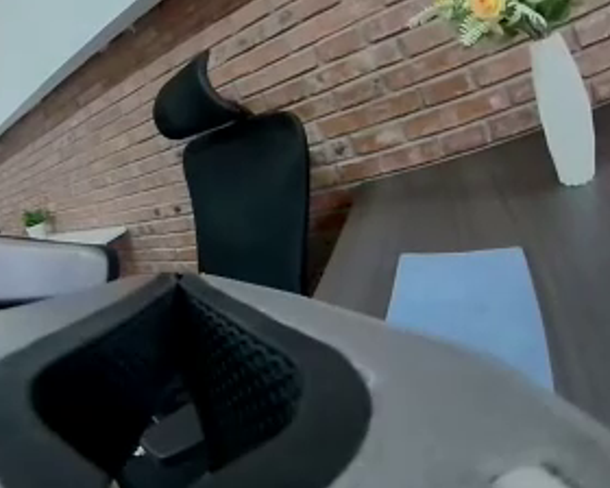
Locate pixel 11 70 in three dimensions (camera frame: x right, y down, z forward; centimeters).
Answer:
(-121.6, -66.6, 87.7)

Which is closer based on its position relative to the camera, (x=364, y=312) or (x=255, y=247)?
(x=364, y=312)

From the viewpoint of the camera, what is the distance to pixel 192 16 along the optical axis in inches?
28.15

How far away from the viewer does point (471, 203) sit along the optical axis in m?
0.56

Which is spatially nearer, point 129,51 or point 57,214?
point 129,51

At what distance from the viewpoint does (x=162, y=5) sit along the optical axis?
2.342ft

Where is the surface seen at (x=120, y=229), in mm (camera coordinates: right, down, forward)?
(-740, -20, 1240)

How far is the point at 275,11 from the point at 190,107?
12.79 inches

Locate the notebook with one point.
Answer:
(476, 306)

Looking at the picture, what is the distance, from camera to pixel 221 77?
79.8cm

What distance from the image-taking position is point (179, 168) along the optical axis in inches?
39.35

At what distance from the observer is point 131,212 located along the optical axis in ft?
3.90

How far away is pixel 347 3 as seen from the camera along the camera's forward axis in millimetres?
627

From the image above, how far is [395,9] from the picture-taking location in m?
0.61

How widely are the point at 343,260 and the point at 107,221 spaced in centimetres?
114.7

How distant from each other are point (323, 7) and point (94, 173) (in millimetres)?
1107

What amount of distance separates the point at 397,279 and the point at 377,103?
44.4cm

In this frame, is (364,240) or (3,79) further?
(3,79)
